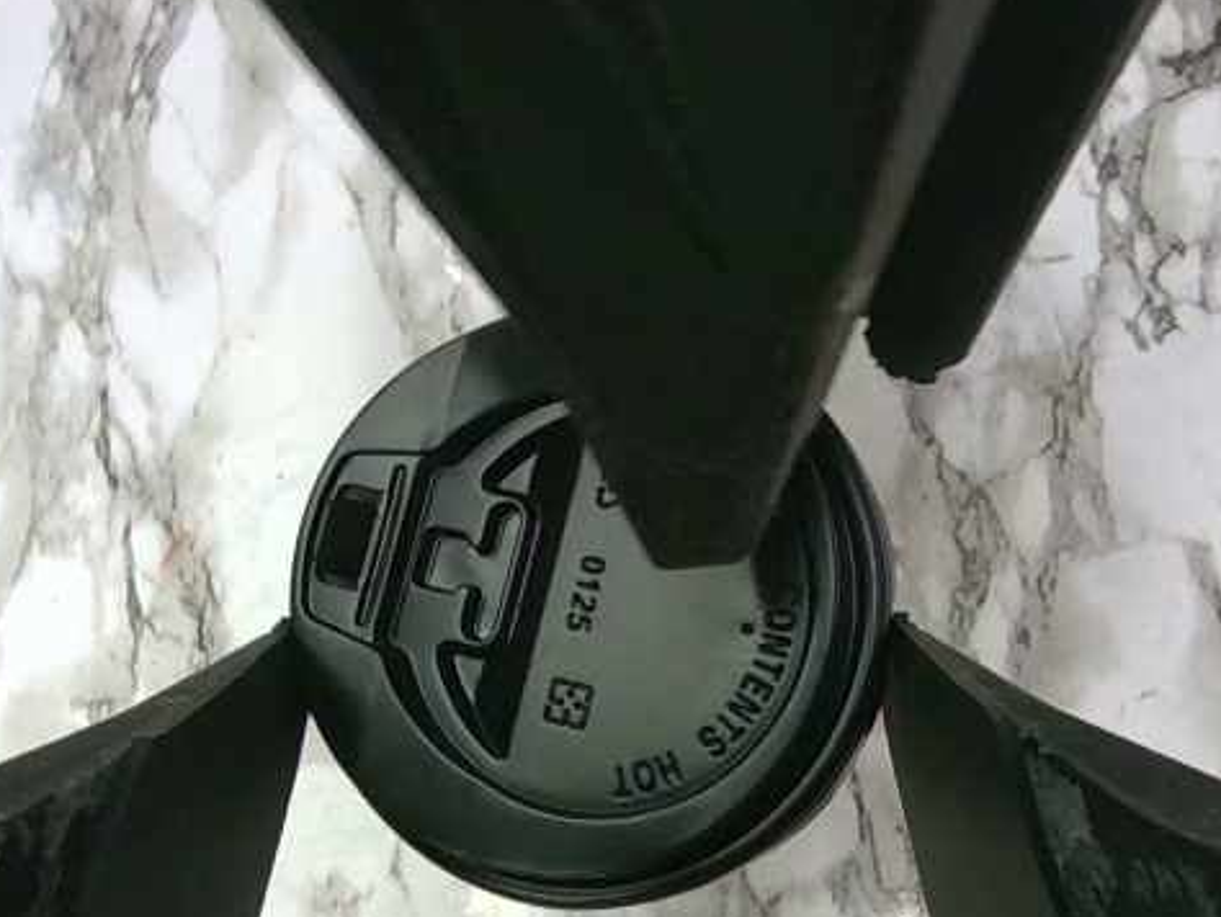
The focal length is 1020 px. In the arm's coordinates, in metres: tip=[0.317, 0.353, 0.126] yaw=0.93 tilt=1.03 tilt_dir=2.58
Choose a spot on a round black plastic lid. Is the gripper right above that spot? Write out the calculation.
Round black plastic lid: at (583, 725)
Where the gripper would land: (591, 659)
Gap right in the image: about 0.002 m
Gap up in the image: about -0.009 m
Image right, in the arm's axes = (cos(yaw), sin(yaw)) = (cos(0.93), sin(0.93)) = (0.598, 0.802)
Image up, in the arm's axes = (-sin(yaw), cos(yaw)) = (-0.802, 0.598)
Move = gap right * image right + gap up * image up = 0.002 * (0.598, 0.802) + (-0.009) * (-0.802, 0.598) = (0.008, -0.004) m
Target = tip + move = (0.317, 0.353) + (0.008, -0.004) = (0.325, 0.349) m
Length of the move = sqrt(0.008^2 + (-0.004)^2) = 0.009 m
Lined up (within 0.02 m)? 0.009 < 0.02, so yes
